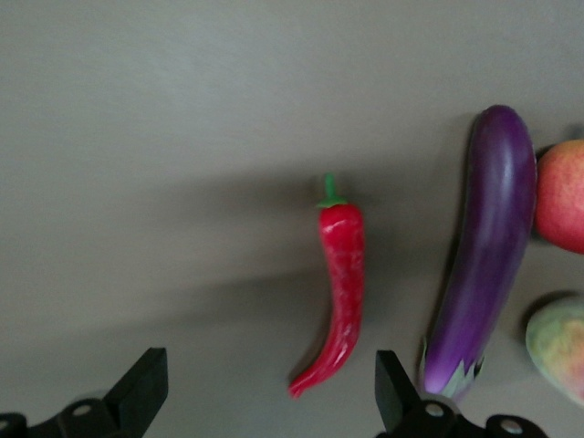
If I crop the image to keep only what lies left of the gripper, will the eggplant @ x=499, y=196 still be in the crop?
no
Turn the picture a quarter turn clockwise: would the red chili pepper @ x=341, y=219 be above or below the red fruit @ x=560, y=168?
above
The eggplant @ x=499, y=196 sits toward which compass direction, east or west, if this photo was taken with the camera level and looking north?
east
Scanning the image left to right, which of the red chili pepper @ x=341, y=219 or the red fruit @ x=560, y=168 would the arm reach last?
the red fruit
